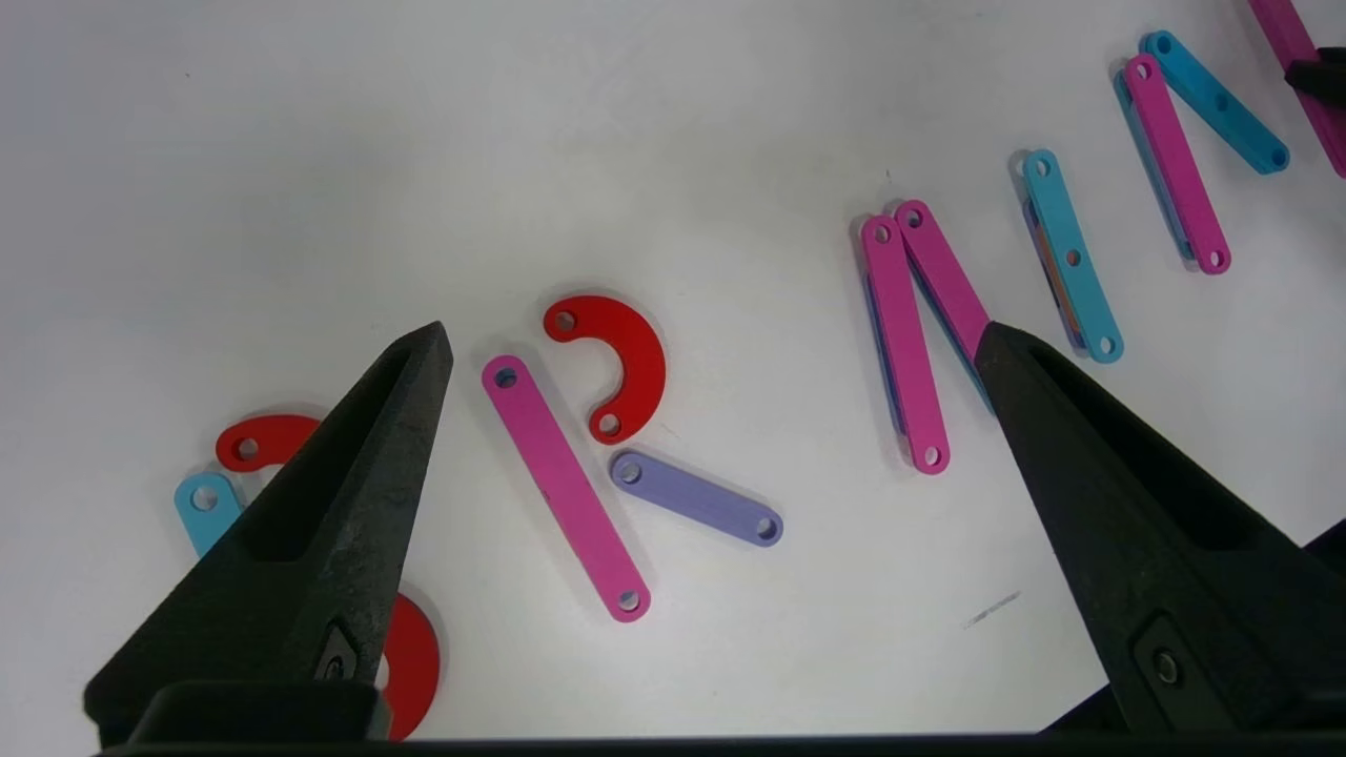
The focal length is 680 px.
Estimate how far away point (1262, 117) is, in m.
0.40
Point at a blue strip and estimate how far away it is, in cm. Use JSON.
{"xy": [1199, 87], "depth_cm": 38.2}
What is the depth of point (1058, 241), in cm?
35.4
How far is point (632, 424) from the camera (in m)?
0.31
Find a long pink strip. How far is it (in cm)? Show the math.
Location: (1175, 161)
Endpoints: (1135, 57), (1218, 273)
Size in pixels = sqrt((1218 - 1135)**2 + (273 - 57)**2) = 231 px
Actual size ~ 12.9 cm
Distance = focal length * actual size / size in pixels = 680 * 12.9 / 231 = 38.0 cm
